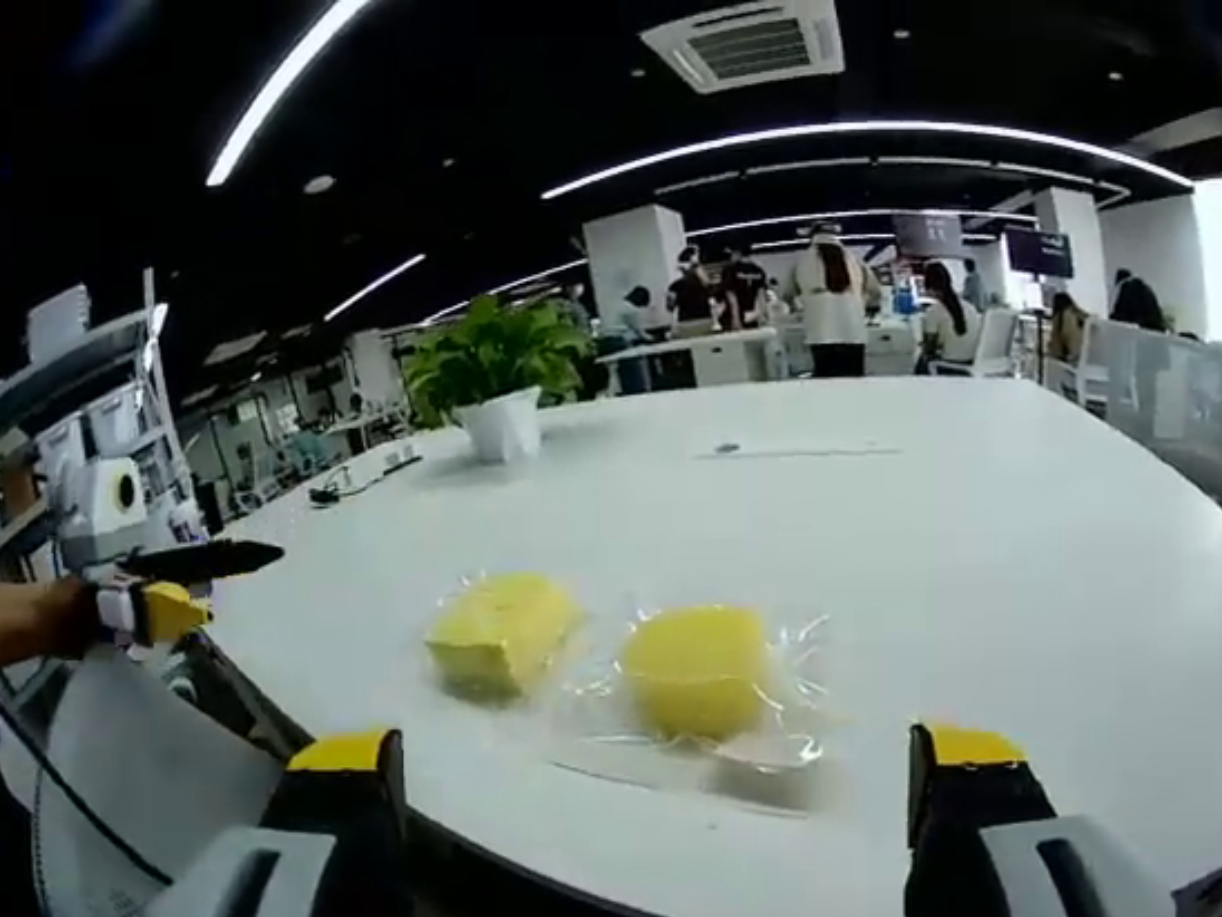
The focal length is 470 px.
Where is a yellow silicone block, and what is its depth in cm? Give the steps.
Location: (694, 663)
Endpoints: (625, 673), (768, 673)
Apparent span = 768 − 625 = 143 px
Actual span ≈ 7.4 cm
Depth = focal length × actual span / apparent span = 470 × 7.4 / 143 = 24.3 cm
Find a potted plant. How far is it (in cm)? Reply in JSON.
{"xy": [482, 369], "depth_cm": 76.6}
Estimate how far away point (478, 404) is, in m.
0.802
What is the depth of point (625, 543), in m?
0.458
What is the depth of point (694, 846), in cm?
17.2
